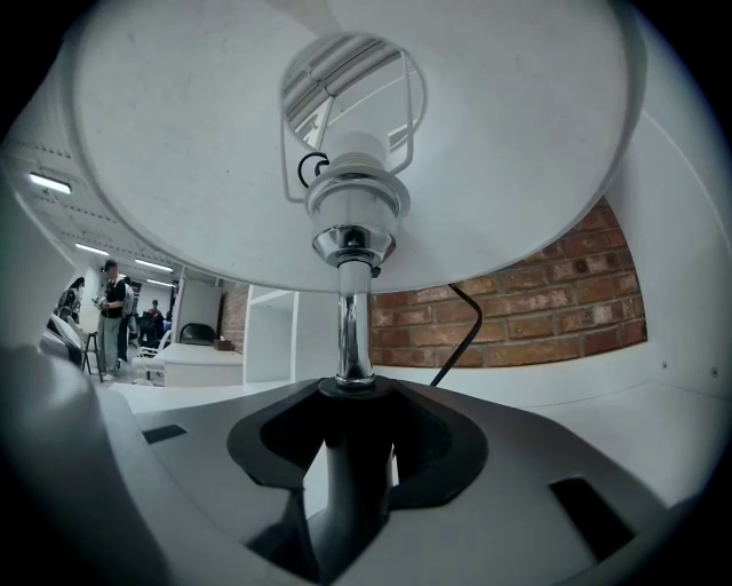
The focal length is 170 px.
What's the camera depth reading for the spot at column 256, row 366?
About 434 millimeters
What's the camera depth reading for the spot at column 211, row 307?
About 1797 millimeters
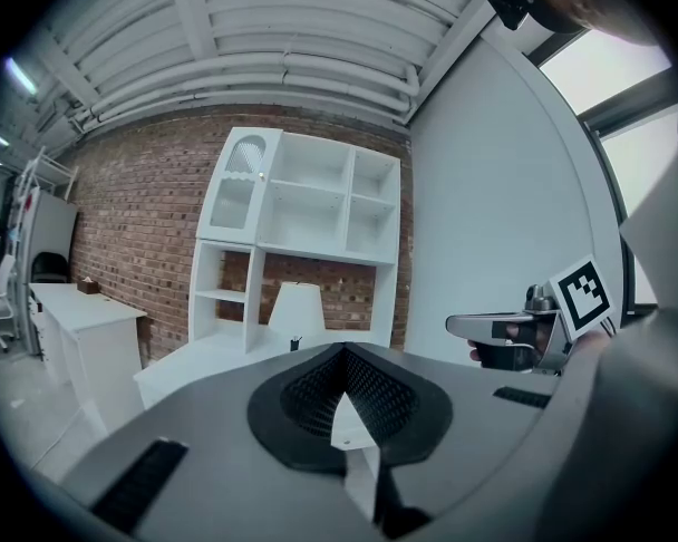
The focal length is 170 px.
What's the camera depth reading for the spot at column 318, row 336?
About 960 millimeters
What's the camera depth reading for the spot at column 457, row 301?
About 790 millimeters
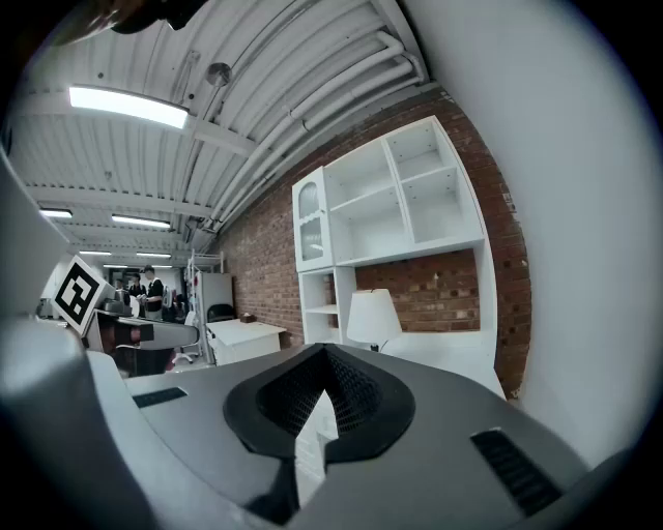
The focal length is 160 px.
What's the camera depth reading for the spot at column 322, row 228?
About 871 millimeters
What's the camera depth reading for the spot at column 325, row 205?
About 865 millimeters
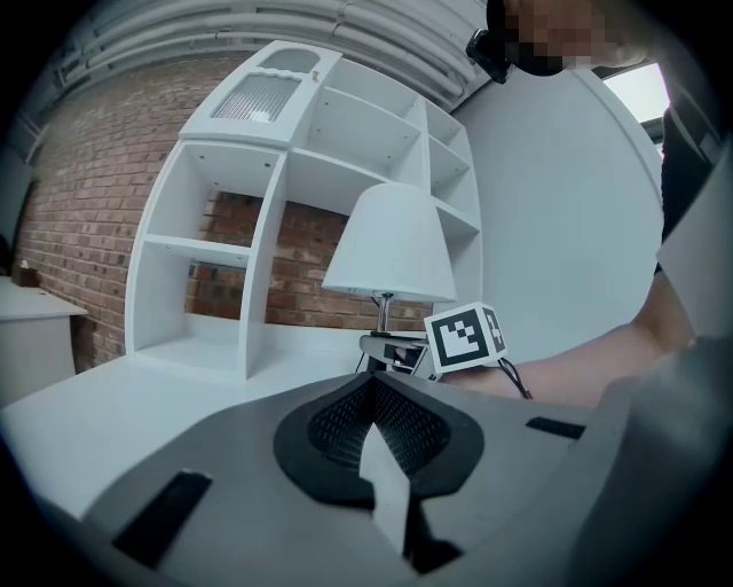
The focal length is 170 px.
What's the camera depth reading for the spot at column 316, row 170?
About 380 millimeters
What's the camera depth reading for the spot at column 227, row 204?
About 491 millimeters
